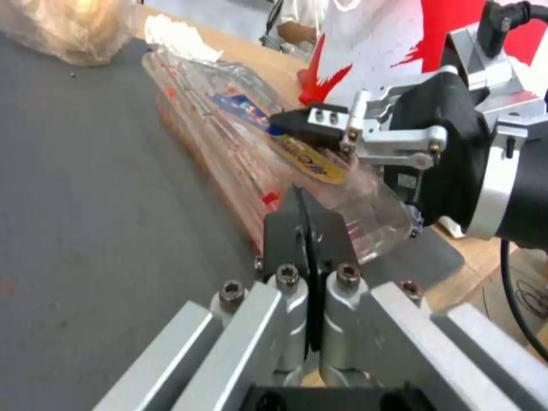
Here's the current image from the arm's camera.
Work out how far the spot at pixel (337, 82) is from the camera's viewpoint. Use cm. That's 36.9 cm.
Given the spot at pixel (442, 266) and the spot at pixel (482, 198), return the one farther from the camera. The spot at pixel (442, 266), it's more distant.
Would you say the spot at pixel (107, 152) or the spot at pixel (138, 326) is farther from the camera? The spot at pixel (107, 152) is farther.
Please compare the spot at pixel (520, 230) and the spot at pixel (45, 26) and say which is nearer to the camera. The spot at pixel (520, 230) is nearer the lens.
